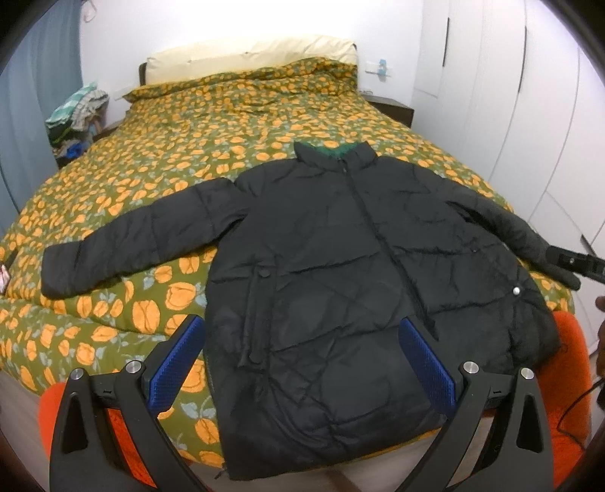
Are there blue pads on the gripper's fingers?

Yes, both have blue pads.

From the camera, how far is the black quilted puffer jacket at (x=340, y=273)?

about 29.6 cm

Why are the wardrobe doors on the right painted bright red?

The wardrobe doors on the right are white, not bright red.

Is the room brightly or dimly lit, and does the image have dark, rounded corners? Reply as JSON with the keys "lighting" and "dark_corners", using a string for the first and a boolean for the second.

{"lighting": "bright", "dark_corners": true}

